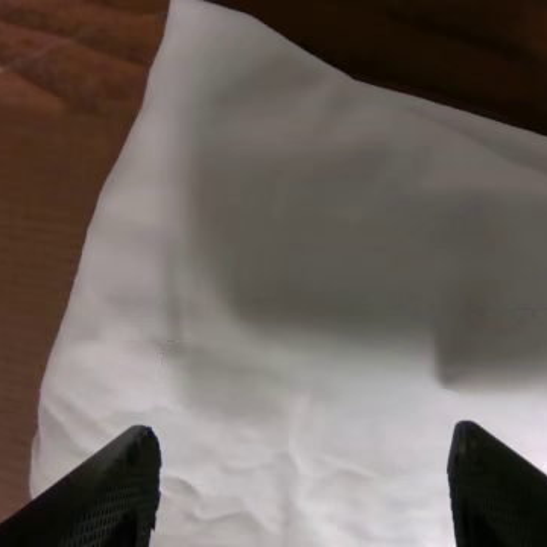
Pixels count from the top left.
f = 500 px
[request] Could you estimate how far the white cloth at (377, 271) is from the camera (meters)?
[reply] 0.136 meters
[request] Checking alignment with the white cloth at (377, 271): does the arm go left or right?
[reply] right
